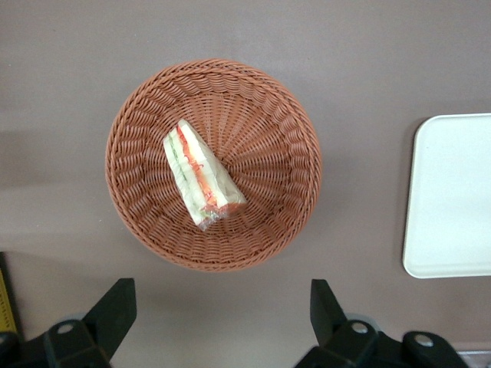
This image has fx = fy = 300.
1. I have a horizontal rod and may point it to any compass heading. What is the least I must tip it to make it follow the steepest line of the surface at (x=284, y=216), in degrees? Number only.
63
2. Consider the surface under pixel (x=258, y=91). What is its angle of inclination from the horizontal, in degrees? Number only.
67
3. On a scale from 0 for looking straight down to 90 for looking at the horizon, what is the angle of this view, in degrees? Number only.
14
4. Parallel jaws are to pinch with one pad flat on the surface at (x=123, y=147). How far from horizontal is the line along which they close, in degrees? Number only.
29
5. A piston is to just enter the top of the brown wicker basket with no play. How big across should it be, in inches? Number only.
10.7
